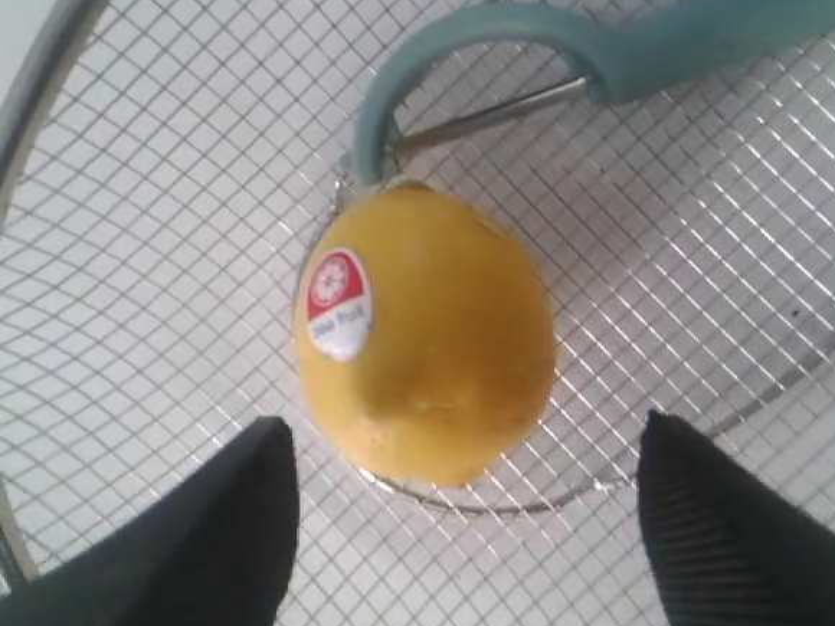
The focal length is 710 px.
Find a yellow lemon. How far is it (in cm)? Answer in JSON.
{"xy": [425, 334], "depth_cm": 13.2}
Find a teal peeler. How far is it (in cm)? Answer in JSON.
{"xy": [677, 36], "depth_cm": 16.8}
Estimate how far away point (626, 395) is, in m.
0.190
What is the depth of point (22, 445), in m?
0.212
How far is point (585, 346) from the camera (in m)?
0.190
